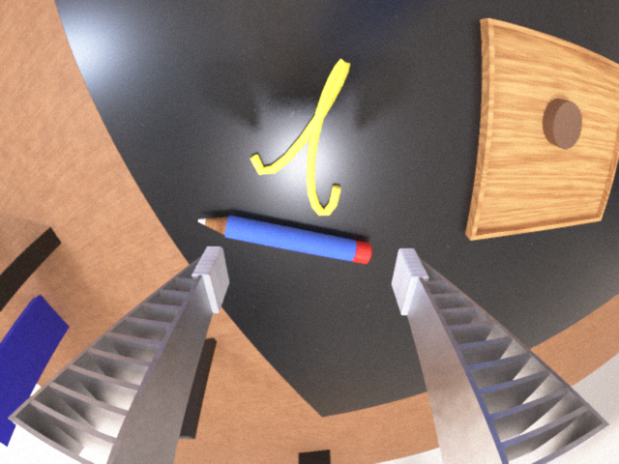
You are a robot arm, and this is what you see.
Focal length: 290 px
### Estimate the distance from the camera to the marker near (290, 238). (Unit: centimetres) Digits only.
22.8

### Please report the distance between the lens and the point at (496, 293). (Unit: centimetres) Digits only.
29.7

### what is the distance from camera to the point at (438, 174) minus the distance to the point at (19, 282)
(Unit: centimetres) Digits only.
-53.8

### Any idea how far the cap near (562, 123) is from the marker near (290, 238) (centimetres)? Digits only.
26.5

